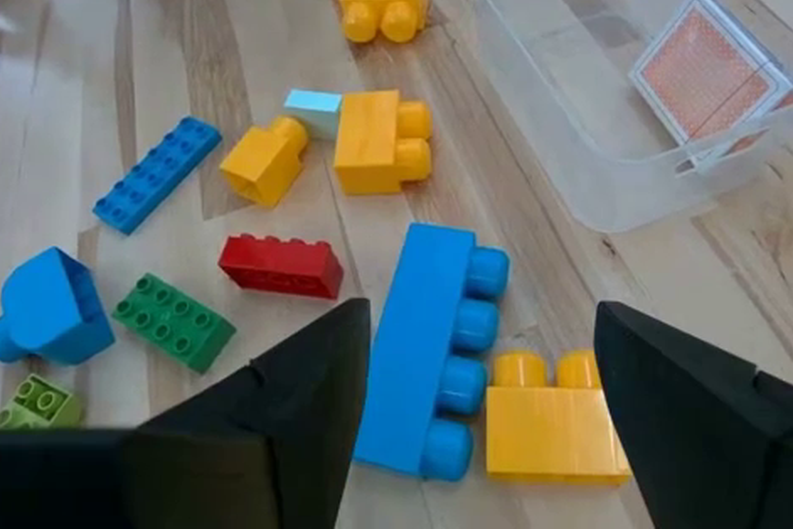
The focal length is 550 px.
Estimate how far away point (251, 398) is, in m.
0.065
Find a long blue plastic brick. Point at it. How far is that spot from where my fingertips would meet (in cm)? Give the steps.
Where the fingertips would meet: pixel (485, 321), depth: about 10.9 cm
Long blue plastic brick: pixel (157, 174), depth: about 37.9 cm
Ahead = object depth - fingertip depth = 37.9 - 10.9 = 27.0 cm
Right of the fingertips: about -20.2 cm
Down from the fingertips: about -5.6 cm
Distance = sqrt(ahead^2 + right^2 + down^2) = sqrt(27.0^2 + (-20.2)^2 + (-5.6)^2) = 34.2 cm
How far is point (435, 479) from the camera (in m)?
0.268
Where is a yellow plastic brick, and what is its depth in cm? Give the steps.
Position in the image: (551, 435)
Edge pixels: (558, 364), (558, 480)
Size in pixels = 480 - 364 = 116 px
Physical size: about 5.4 cm
Depth = focal length * physical size / size in pixels = 550 * 5.4 / 116 = 25.6 cm
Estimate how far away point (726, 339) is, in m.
0.287
